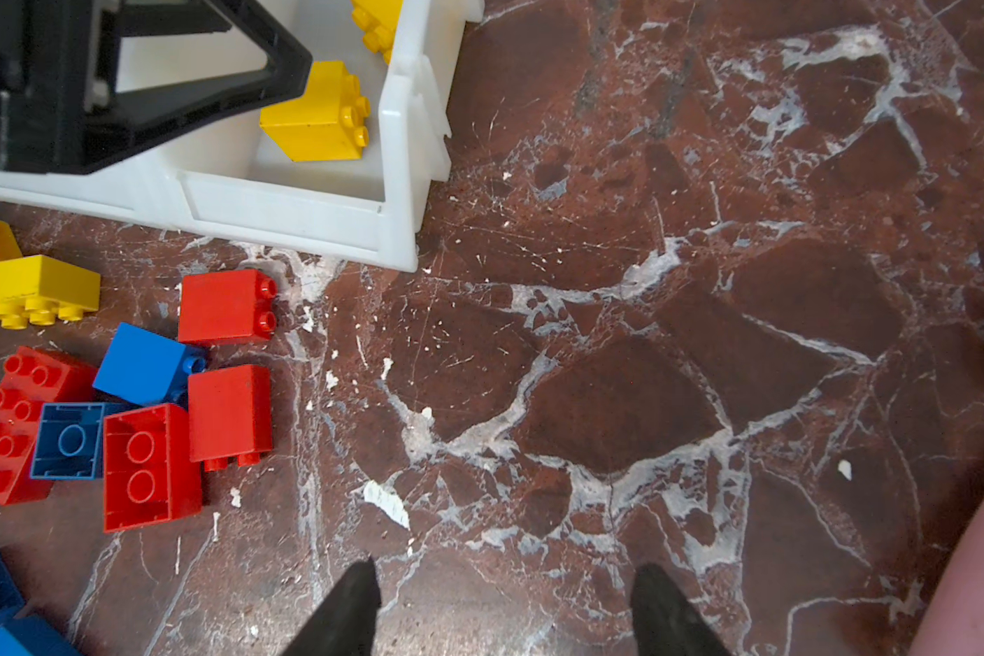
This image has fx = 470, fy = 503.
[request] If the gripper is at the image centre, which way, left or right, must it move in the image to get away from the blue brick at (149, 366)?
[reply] right
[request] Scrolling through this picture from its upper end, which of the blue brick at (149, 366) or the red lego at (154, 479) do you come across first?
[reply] the blue brick
